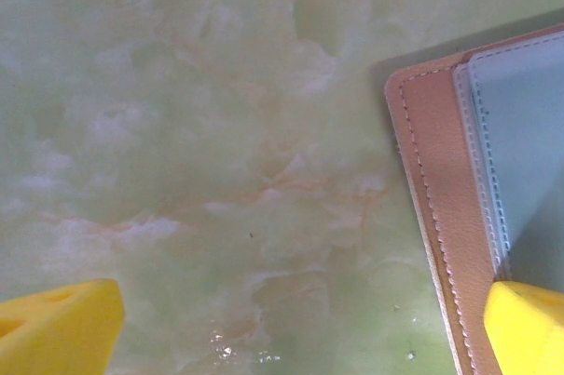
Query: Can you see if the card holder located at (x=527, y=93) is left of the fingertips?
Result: nope
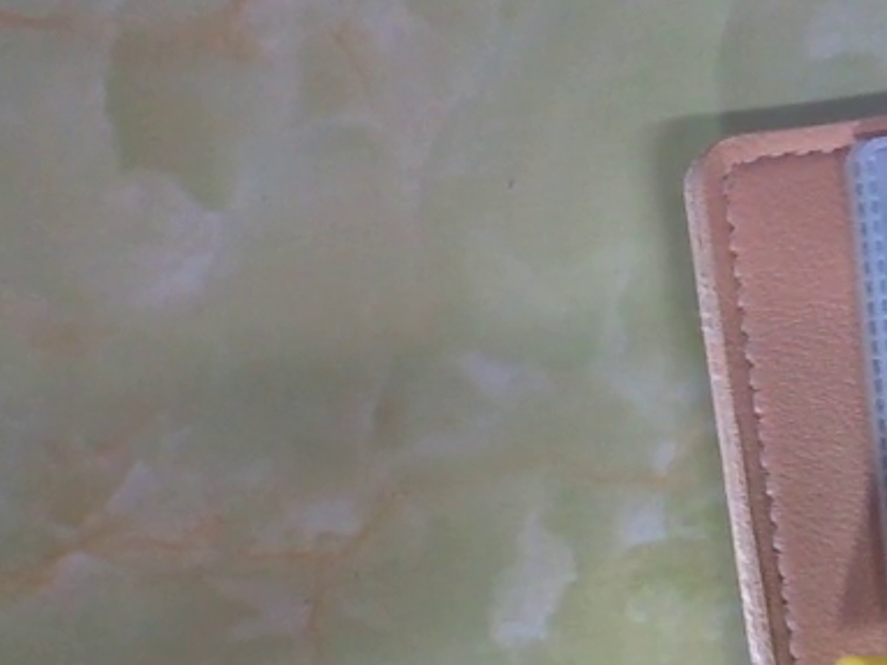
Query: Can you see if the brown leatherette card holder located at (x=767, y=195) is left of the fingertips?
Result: nope
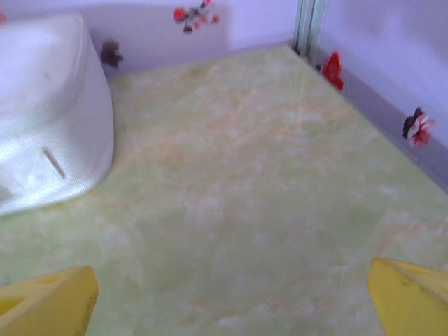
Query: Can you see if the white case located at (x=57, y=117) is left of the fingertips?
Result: yep
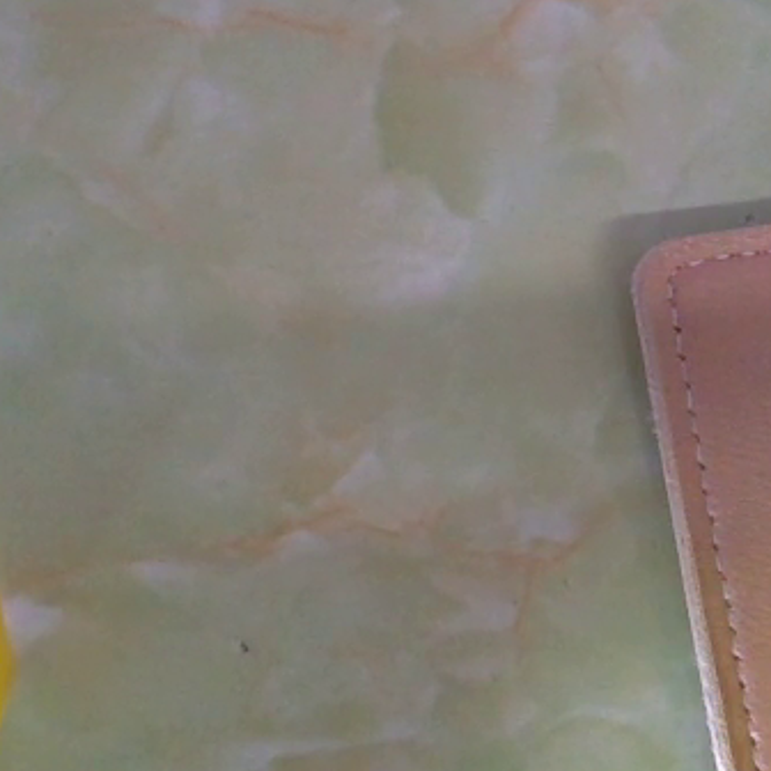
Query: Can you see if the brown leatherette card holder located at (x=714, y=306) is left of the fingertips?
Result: nope
